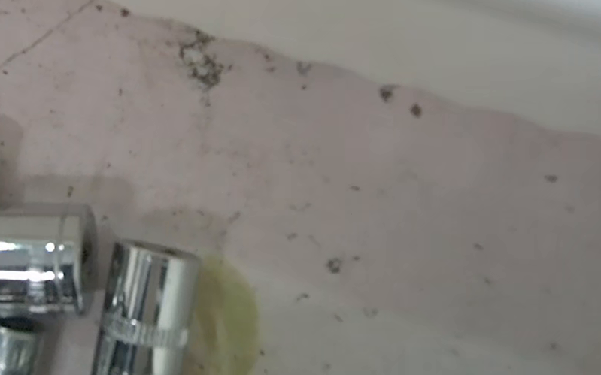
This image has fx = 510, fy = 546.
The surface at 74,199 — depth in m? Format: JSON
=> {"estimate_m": 0.099}
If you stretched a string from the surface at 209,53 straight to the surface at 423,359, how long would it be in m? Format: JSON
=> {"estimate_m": 0.071}
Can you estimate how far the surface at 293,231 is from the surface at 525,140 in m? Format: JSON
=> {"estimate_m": 0.050}
